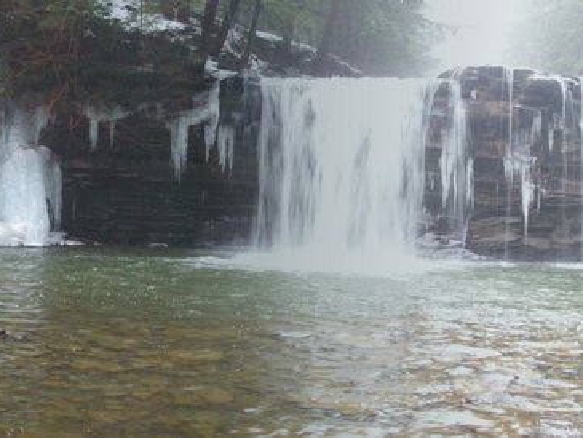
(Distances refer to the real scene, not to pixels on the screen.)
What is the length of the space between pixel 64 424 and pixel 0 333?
2649 millimetres

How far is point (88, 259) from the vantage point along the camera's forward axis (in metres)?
15.8

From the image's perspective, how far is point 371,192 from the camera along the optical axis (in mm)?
21293

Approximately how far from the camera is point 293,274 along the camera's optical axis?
13.5 meters

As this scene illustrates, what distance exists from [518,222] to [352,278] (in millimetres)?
8926

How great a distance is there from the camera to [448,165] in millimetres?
20750

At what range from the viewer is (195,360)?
6.10m

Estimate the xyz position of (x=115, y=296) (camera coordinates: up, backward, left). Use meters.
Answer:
(-0.80, -9.88, 1.77)

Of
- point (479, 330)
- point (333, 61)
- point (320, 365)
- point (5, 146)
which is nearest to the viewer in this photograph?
point (320, 365)

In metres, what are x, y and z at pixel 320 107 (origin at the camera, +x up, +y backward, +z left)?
(2.56, -21.22, -0.70)

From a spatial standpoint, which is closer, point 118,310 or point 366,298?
point 118,310

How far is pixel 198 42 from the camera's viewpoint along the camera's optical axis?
831 inches

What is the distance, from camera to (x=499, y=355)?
6.34m

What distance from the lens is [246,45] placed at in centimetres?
2247

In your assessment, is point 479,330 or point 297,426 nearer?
point 297,426

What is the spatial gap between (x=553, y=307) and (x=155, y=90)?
41.3 feet

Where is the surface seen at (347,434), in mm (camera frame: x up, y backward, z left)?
(-1010, -4300, -269)

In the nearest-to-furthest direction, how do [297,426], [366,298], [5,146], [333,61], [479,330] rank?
[297,426], [479,330], [366,298], [5,146], [333,61]

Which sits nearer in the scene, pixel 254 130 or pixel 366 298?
pixel 366 298

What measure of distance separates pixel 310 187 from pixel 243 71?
3.12 meters

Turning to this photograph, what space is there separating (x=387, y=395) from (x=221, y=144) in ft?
53.2

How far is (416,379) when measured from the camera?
550 centimetres

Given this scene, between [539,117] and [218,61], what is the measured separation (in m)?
7.62
